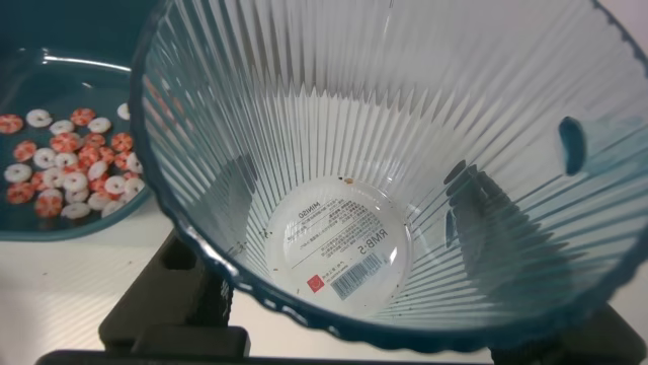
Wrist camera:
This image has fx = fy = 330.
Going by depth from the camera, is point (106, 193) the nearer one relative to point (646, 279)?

yep

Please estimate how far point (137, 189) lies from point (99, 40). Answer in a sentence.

Point (137, 189) and point (99, 40) sit about 144 mm from each other.

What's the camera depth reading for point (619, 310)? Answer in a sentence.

Looking through the camera, point (619, 310) is about 350 mm away.

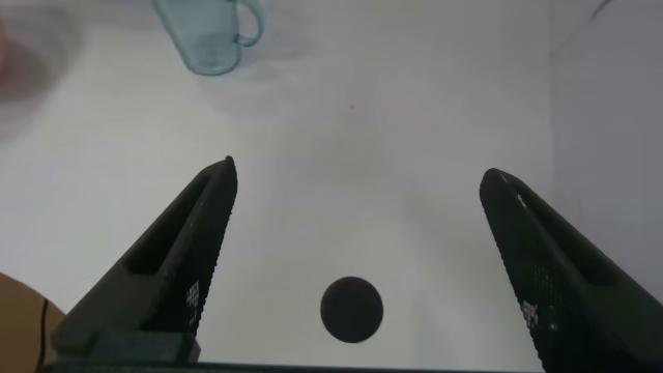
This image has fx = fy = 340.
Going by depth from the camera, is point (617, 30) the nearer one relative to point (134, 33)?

yep

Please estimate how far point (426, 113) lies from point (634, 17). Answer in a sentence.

Point (426, 113) and point (634, 17) sit about 218 mm from each other.

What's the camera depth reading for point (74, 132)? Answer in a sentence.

Looking through the camera, point (74, 132) is about 355 mm away.

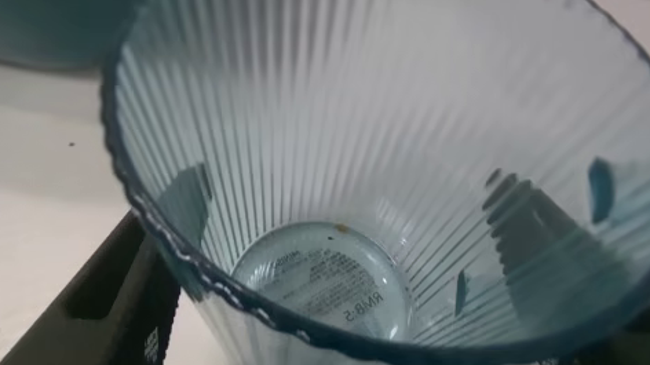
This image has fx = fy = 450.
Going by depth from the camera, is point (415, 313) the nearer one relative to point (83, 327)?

nope

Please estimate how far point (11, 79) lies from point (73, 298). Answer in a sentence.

Point (11, 79) and point (73, 298) sit about 164 mm from each other.

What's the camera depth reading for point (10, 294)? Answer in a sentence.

Looking through the camera, point (10, 294) is about 144 mm away.

